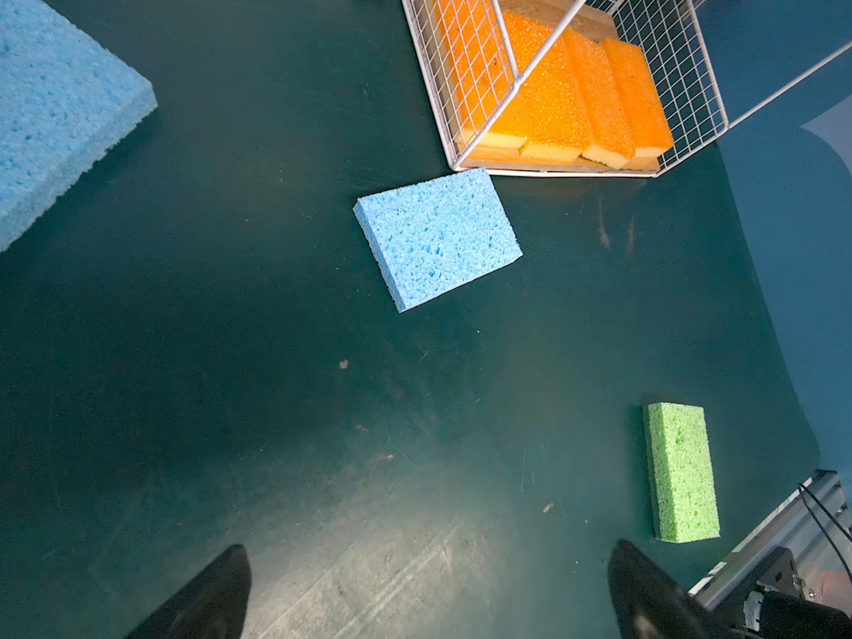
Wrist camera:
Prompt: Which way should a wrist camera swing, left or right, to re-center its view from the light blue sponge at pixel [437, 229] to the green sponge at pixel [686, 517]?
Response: Right

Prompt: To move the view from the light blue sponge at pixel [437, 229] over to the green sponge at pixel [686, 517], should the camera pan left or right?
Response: Right

